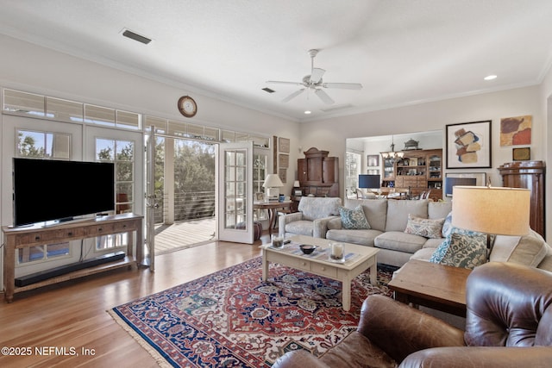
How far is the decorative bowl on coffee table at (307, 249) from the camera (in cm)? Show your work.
Endpoints: (299, 246), (316, 247)
Physical size ~ 18.4 cm
Size in the image = sqrt((316 - 299)**2 + (247 - 246)**2) = 17 px
Focal length ~ 260 px
Distance from the camera = focal length * physical size / size in the image = 260 * 18.4 / 17 = 281.4 cm
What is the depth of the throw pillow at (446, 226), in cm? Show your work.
Endpoints: (450, 211), (444, 238)
Physical size ~ 34.4 cm
Size in the image = sqrt((450 - 444)**2 + (238 - 211)**2) = 28 px
Distance from the camera = focal length * physical size / size in the image = 260 * 34.4 / 28 = 319.4 cm
